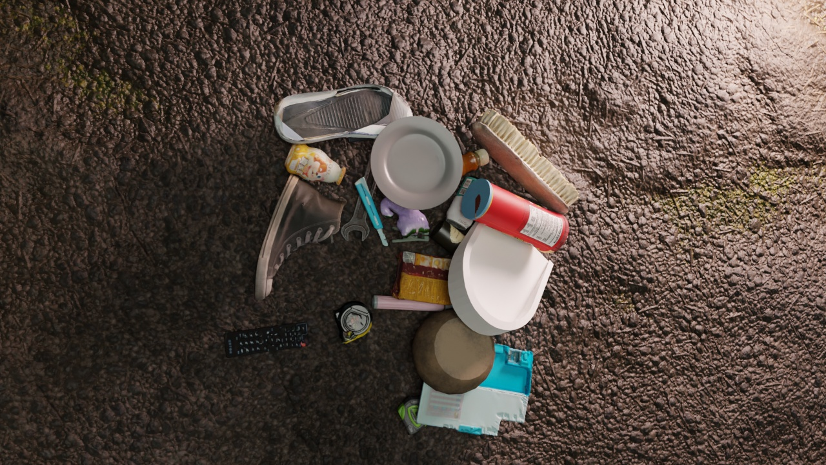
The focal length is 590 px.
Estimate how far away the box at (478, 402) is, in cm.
116.6
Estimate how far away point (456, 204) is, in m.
1.153
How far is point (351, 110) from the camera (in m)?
1.085
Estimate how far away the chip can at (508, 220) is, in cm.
115.8
